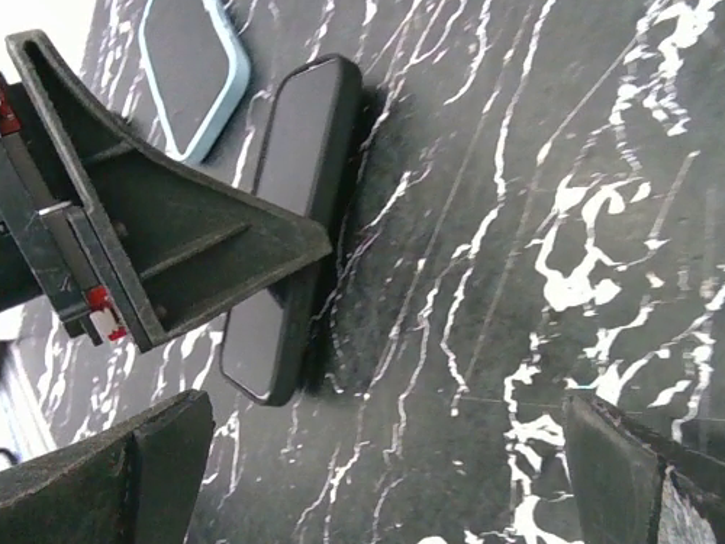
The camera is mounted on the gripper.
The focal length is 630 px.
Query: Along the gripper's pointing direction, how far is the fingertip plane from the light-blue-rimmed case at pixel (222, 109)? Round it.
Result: around 24 centimeters
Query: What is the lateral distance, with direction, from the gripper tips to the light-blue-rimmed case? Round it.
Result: left: 10 centimeters
